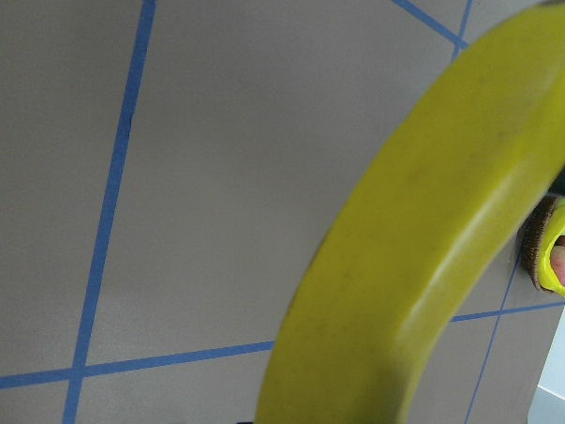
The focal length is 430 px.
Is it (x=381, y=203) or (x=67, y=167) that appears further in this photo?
(x=67, y=167)

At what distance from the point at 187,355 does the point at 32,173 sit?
21.7cm

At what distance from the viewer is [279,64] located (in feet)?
1.30

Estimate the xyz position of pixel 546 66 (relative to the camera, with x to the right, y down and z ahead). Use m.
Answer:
(0.057, -0.031, 0.092)

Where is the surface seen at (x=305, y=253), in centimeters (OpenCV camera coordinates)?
(2.6, 4.6, 47.8)

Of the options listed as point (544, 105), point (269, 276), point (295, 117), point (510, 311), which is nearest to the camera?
point (544, 105)

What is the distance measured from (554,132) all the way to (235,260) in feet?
1.15

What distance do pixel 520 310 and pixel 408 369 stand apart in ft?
3.20

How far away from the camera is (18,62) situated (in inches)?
10.77

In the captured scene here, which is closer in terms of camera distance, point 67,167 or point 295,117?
point 67,167

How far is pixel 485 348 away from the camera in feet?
2.83

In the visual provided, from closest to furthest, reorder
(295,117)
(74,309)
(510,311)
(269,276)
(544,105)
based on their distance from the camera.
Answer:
(544,105), (74,309), (295,117), (269,276), (510,311)

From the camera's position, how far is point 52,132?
296 millimetres

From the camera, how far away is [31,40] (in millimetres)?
275

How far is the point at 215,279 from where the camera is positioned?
0.41 metres

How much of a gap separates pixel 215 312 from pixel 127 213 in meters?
0.14

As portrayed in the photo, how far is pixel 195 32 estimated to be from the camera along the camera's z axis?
339 millimetres

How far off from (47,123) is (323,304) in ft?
0.88

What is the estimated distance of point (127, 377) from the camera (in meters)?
0.38

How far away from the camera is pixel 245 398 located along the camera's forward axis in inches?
18.72

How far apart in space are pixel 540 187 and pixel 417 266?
0.04 m

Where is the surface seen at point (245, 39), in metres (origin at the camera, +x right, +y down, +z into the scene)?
(-0.032, -0.145, 0.367)

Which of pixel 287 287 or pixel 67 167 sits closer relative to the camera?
pixel 67 167
